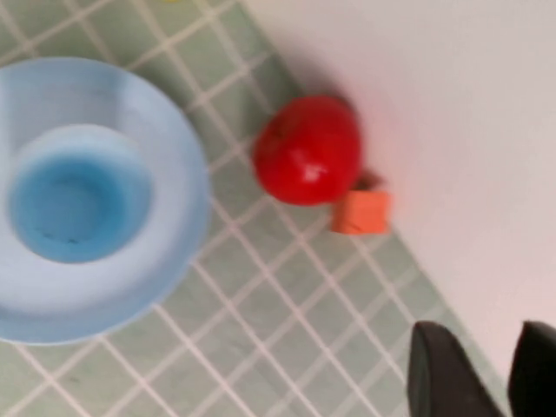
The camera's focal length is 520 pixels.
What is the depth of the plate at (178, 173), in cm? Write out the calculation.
Actual size ≈ 19.4 cm
Edges: (105, 63), (105, 331)
Apparent size = 331 - 63 = 268 px
Distance from the camera = focal length · actual size / apparent size = 520 · 19.4 / 268 = 37.6 cm
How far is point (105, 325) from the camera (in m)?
0.381
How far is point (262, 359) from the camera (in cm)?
44.1
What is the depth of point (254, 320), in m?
0.439
